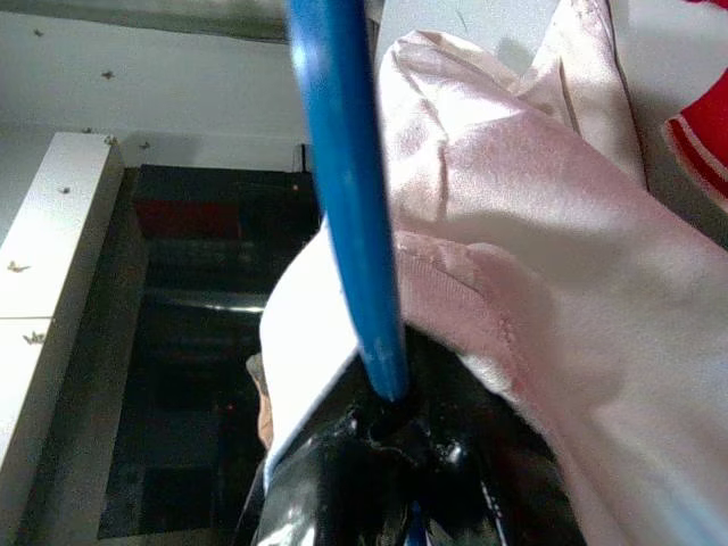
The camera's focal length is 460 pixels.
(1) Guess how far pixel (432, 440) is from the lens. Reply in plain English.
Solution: The z-distance from the camera to pixel (432, 440) is 0.063 meters.
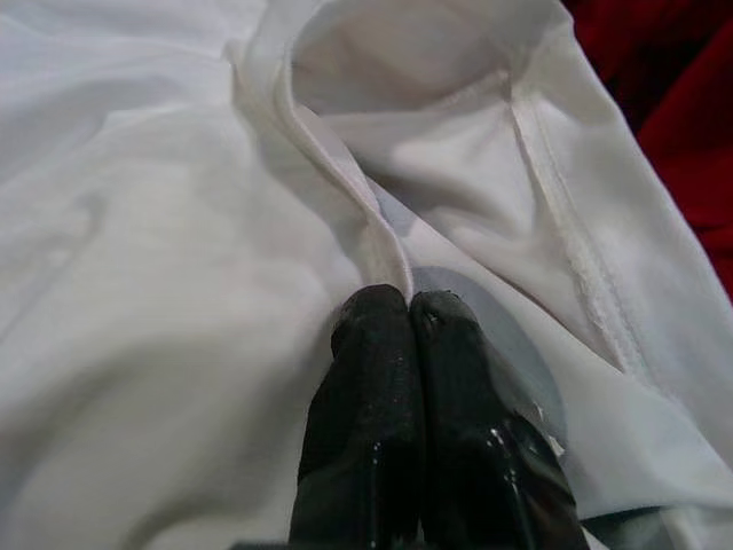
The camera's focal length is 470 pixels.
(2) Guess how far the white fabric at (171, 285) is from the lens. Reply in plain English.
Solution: The z-distance from the camera to the white fabric at (171, 285) is 0.098 meters.
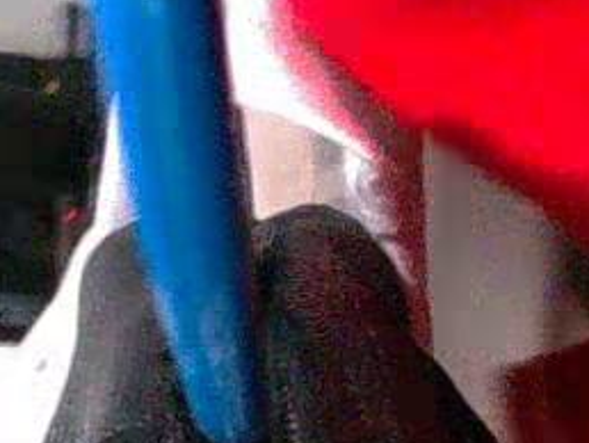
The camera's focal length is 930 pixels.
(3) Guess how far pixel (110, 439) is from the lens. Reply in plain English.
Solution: The z-distance from the camera to pixel (110, 439) is 0.062 meters.
